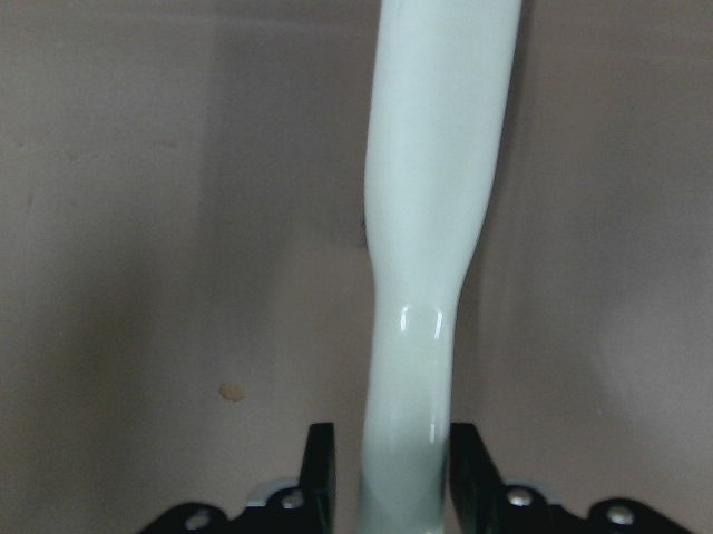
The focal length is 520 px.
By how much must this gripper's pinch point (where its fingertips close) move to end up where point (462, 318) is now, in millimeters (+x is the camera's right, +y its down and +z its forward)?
(30, -37, 51)

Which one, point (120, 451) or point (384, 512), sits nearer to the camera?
point (384, 512)

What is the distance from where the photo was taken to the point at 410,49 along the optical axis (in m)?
0.147

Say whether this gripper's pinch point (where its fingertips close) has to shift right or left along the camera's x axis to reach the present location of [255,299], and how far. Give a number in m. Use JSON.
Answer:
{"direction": "left", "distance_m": 0.054}

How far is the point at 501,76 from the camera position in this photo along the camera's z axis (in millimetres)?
154

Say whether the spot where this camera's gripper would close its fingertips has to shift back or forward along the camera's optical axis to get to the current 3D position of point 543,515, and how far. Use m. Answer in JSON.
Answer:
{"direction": "back", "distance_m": 0.053}

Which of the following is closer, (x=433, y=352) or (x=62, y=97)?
(x=433, y=352)

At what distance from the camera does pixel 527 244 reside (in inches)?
8.21

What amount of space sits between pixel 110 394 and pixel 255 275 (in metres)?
0.076

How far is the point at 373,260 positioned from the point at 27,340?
14.5 centimetres

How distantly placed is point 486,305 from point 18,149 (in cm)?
19.0

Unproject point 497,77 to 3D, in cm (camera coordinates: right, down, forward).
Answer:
(4.1, -5.7, 15.3)

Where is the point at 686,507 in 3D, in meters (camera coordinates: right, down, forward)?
(0.145, 0.106, 0.228)

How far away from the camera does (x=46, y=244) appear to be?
0.198 m

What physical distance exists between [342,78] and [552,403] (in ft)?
0.517

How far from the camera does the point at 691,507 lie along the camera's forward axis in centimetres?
22.8

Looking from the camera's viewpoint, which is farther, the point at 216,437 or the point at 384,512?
the point at 216,437

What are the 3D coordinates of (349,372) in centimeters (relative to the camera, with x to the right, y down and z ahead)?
(-0.4, 4.2, 21.1)

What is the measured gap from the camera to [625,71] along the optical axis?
202 mm

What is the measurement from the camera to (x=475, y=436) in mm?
146

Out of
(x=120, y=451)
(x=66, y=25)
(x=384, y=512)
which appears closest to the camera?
(x=384, y=512)

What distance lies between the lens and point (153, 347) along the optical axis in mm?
205

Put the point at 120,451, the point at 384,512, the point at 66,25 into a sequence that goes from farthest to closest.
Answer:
the point at 120,451
the point at 66,25
the point at 384,512

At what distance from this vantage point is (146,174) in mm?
197

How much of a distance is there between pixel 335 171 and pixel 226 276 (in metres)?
0.059

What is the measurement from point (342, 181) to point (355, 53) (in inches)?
1.90

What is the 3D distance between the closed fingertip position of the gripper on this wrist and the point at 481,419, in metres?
0.069
